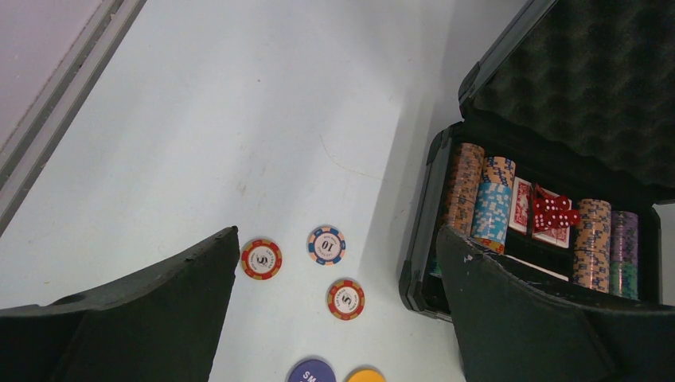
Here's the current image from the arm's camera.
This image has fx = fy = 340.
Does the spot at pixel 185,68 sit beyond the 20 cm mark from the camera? yep
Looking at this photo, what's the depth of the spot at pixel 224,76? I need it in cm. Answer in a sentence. Measured from the camera, the spot at pixel 224,76 is 37.8 cm away.
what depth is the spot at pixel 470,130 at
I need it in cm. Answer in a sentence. The spot at pixel 470,130 sits 38.6 cm from the camera.
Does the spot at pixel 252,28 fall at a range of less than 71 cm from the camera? yep
